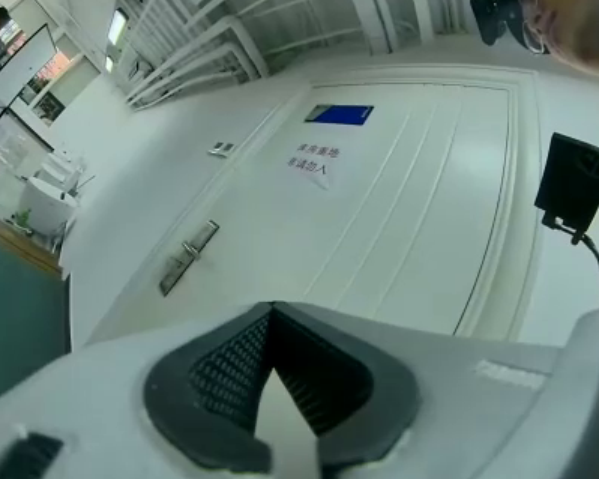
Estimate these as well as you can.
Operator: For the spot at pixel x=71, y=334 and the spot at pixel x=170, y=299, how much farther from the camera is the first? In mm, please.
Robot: Around 155 mm.
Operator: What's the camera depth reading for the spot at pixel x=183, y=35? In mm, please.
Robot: Around 1728 mm.
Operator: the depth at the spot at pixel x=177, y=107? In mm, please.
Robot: Around 2216 mm.
